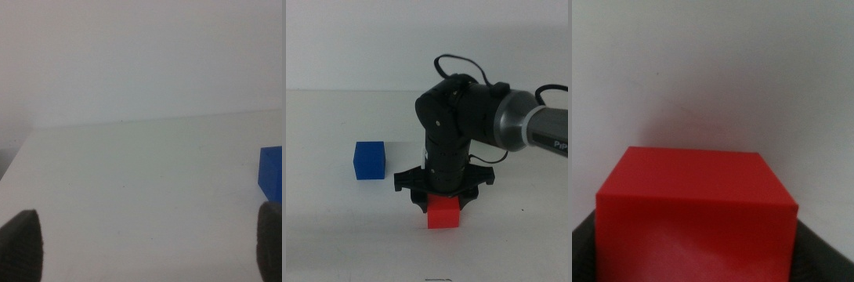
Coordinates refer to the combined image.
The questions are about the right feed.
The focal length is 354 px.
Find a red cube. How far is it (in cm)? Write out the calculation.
Pixel: (693, 213)
Endpoints: (595, 214), (796, 214)
Size in the image = 796 − 595 = 201 px
Actual size ≈ 5.2 cm
Depth = focal length × actual size ÷ size in the image = 354 × 5.2 ÷ 201 = 9.2 cm
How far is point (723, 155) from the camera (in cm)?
13.9
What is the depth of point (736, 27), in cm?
13.6
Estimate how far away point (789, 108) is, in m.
0.143
